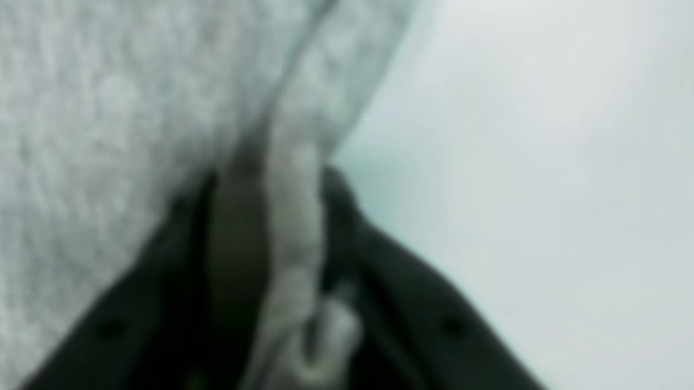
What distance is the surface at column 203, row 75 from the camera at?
0.118 meters
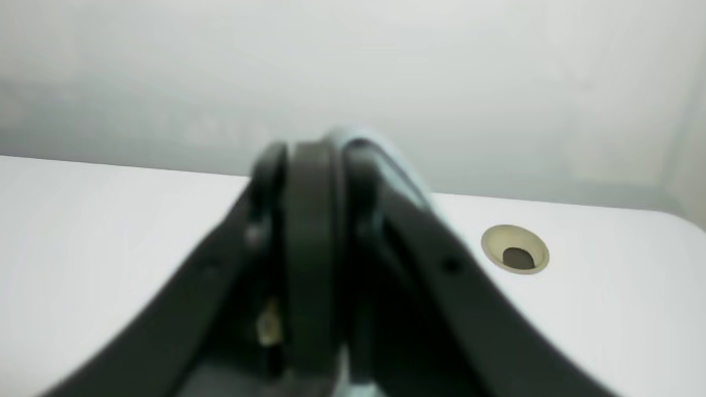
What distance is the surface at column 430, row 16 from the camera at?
0.601 meters
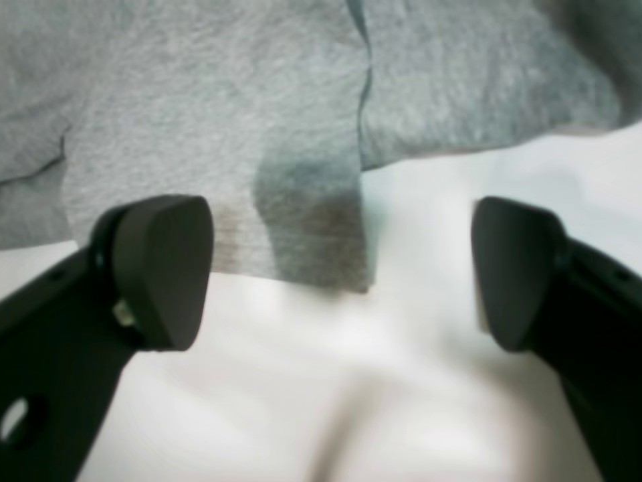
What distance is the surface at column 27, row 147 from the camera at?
0.250 meters
